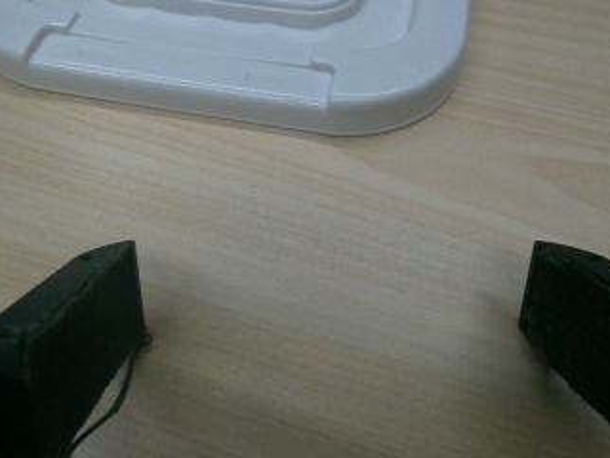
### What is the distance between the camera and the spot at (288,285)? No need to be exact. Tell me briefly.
In this image, the depth of the spot at (288,285) is roughly 10 cm.

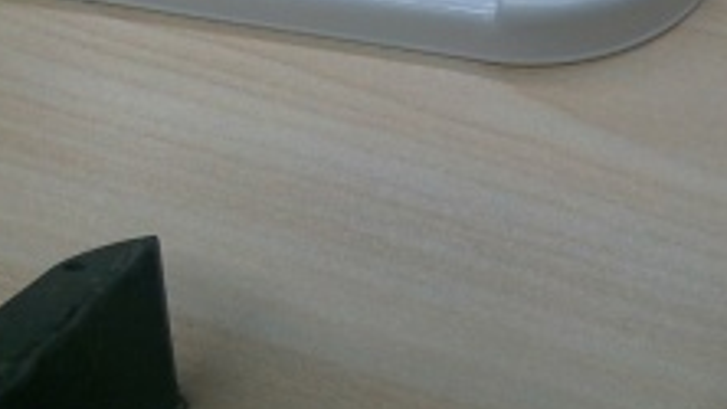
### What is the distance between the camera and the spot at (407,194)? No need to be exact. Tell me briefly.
In this image, the depth of the spot at (407,194) is roughly 11 cm.

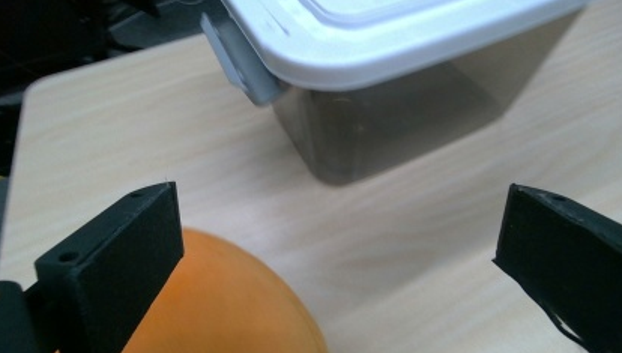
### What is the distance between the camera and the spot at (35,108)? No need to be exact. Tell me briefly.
In this image, the depth of the spot at (35,108) is roughly 35 cm.

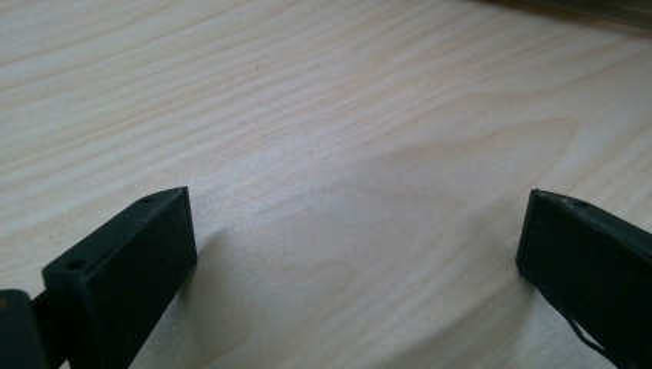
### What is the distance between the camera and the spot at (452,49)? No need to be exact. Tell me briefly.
In this image, the depth of the spot at (452,49) is roughly 13 cm.

